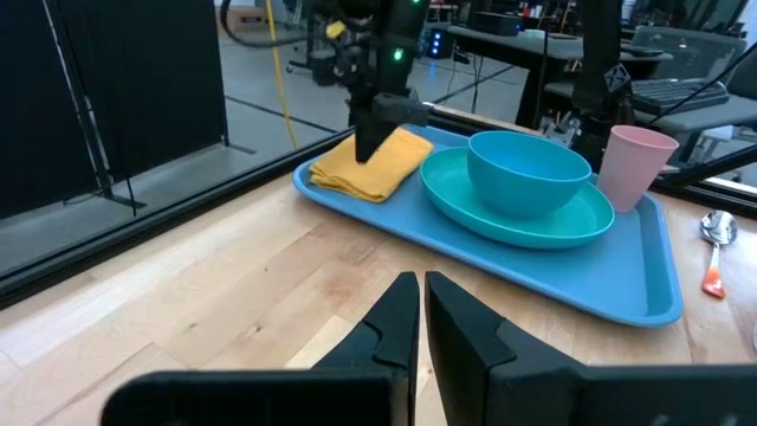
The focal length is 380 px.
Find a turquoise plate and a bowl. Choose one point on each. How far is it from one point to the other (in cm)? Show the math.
Turquoise plate: at (513, 232), depth ≈ 40.6 cm
Bowl: at (529, 181), depth ≈ 41.6 cm
Gap in the image plane ≈ 5.9 cm
Depth gap = 41.6 - 40.6 = 1.0 cm
Total distance = sqrt(gap in the image plane^2 + depth gap^2) = sqrt(5.9^2 + 1.0^2) = 6.0 cm
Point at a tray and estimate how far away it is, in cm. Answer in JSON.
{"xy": [610, 277], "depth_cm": 40.8}
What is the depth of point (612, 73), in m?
0.589
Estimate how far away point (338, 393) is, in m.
0.036
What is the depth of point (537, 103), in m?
1.054
